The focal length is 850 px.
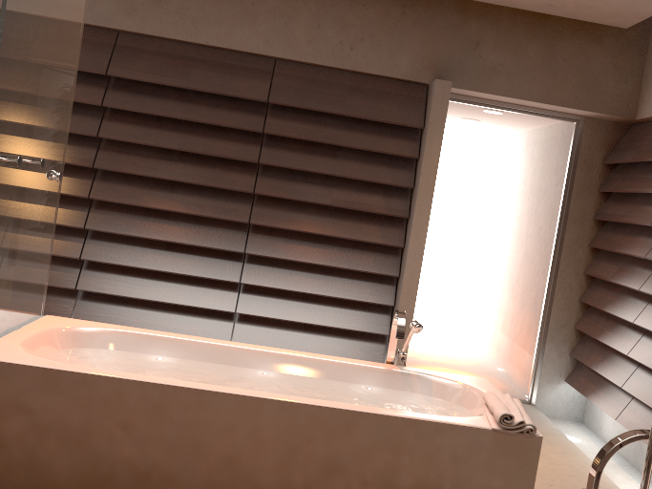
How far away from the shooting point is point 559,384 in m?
5.74

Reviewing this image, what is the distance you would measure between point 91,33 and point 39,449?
3.16 meters

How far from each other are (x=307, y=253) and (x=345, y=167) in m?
0.59

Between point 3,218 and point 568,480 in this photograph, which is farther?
point 568,480

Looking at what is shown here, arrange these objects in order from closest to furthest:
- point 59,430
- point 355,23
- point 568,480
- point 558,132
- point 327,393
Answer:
point 59,430
point 327,393
point 568,480
point 355,23
point 558,132

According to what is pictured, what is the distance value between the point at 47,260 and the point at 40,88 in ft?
2.63

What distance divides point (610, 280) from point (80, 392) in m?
3.44

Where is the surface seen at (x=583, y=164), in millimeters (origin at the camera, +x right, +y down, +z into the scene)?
(1746, -540, 5641)

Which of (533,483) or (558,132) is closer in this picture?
(533,483)

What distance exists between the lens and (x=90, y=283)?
532 centimetres

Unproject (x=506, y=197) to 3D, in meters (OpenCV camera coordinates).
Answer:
(1.22, -0.32, 5.68)

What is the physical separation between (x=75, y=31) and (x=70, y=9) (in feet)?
0.46

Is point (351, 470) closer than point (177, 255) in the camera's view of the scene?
Yes

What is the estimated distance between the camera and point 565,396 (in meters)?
5.75

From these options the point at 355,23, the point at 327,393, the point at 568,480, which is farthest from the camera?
the point at 355,23

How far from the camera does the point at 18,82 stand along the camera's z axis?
3047 mm

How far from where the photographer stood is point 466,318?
5727mm

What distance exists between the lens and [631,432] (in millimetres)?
1245

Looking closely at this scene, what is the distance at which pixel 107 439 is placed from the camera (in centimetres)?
293

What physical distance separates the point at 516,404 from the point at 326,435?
2.54ft

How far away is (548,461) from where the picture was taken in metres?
4.44

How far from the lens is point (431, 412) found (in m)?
3.42

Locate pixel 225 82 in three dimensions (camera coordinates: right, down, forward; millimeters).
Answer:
(-615, -998, 5269)
